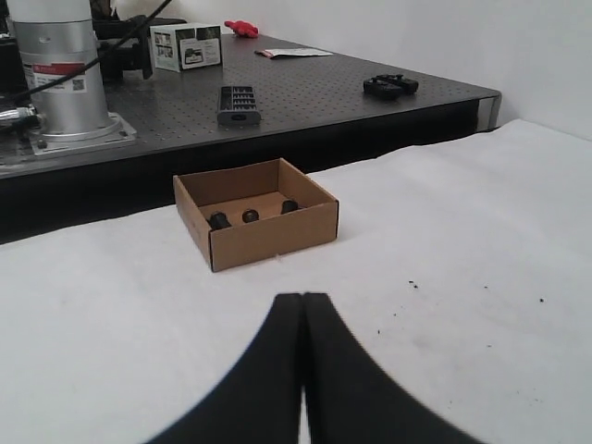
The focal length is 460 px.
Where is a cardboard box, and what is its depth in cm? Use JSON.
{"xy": [260, 187], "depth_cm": 61.8}
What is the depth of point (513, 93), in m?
0.948
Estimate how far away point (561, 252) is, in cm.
50.3
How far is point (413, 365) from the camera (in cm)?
35.3
